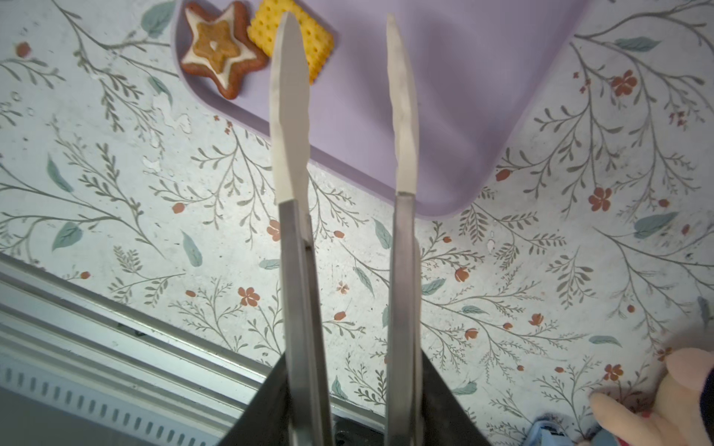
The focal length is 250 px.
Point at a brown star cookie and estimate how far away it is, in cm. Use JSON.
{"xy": [221, 56], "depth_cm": 15.0}
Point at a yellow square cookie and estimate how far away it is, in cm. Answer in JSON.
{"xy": [318, 42], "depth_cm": 15.5}
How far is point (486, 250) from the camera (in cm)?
20.4
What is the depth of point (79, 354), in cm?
23.2
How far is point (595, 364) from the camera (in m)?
0.233
